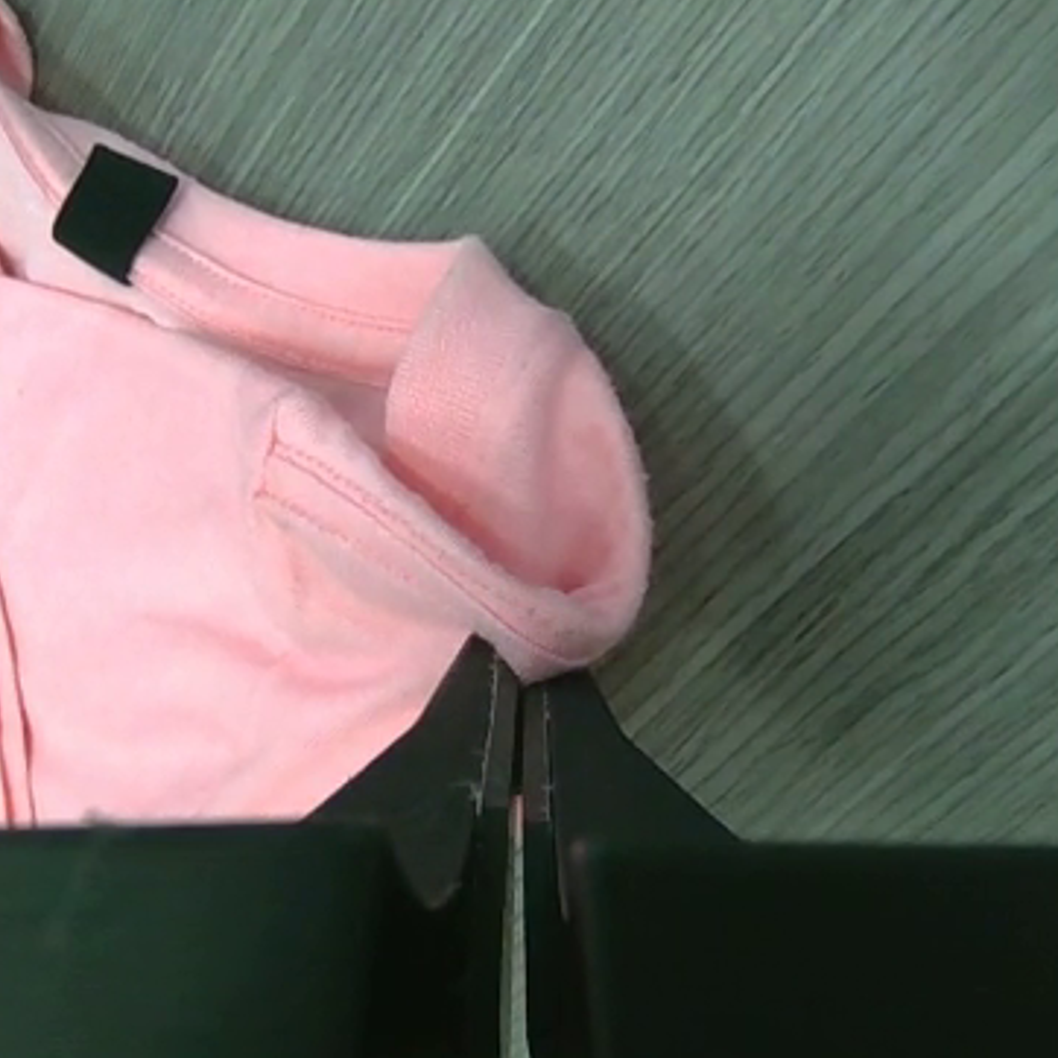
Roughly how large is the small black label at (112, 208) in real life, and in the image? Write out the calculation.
True span: about 2.0 cm
Endpoints: (86, 260), (137, 162)
Apparent span = sqrt((137 - 86)^2 + (260 - 162)^2) = 110 px
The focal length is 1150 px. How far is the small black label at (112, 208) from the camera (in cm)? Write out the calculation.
Distance from the camera = focal length * true span / apparent span = 1150 * 2.0 / 110 = 20.9 cm
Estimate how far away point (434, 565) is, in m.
0.15
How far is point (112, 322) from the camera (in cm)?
21.0
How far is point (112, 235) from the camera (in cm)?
20.5
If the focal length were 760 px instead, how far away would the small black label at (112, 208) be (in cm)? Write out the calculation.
Distance from the camera = focal length * true span / apparent span = 760 * 2.0 / 110 = 13.8 cm
